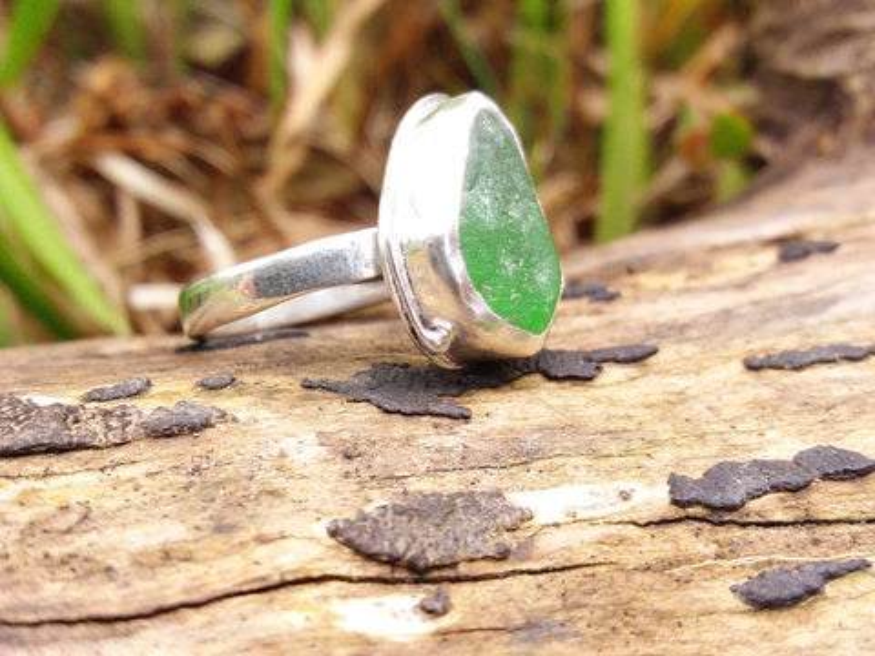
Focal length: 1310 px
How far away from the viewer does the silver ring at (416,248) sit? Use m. 0.081
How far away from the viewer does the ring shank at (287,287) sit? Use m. 0.086
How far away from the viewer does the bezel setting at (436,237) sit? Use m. 0.081
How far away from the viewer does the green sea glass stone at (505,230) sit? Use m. 0.086
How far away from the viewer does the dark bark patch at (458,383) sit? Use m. 0.086
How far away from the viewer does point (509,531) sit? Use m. 0.073
